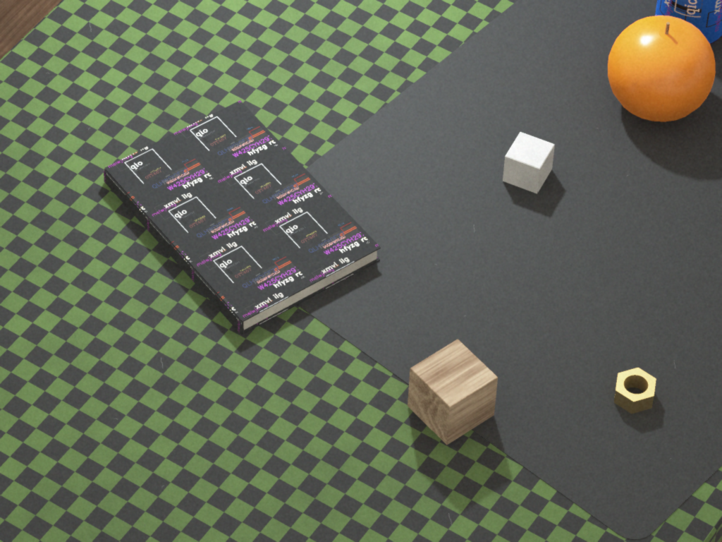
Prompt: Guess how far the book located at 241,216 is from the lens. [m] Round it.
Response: 2.1

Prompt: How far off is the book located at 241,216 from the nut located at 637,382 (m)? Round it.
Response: 0.3

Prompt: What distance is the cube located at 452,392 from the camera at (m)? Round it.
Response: 2.0

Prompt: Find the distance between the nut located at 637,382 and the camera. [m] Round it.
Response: 2.0

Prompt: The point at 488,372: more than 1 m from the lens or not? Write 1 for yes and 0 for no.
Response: 1

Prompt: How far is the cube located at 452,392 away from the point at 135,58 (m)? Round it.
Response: 0.4

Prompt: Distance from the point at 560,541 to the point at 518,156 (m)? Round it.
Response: 0.3

